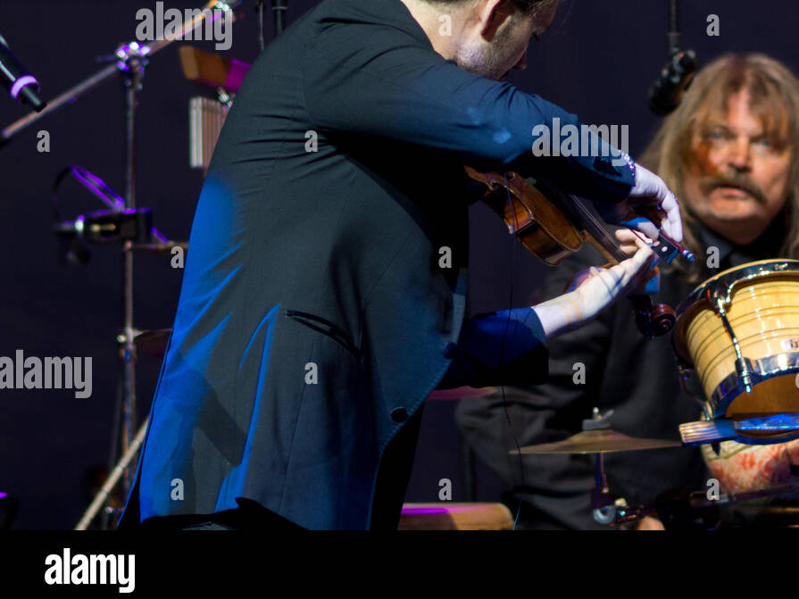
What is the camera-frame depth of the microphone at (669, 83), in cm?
587.1
